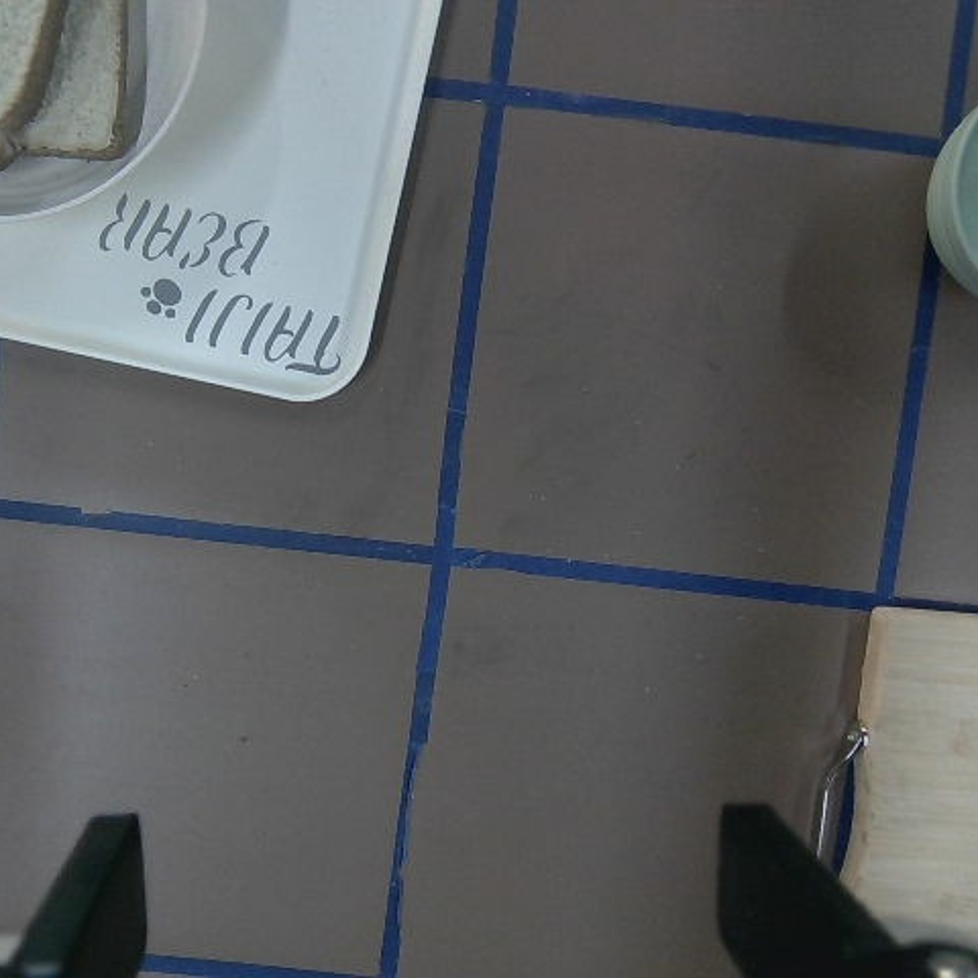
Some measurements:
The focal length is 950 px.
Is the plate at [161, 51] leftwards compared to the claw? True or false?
True.
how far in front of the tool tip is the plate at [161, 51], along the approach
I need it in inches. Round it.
14 inches.
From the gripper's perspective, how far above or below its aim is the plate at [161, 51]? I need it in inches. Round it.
9 inches up.
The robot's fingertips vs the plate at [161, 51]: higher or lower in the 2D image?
Lower.
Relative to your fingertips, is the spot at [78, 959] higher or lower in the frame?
Lower.
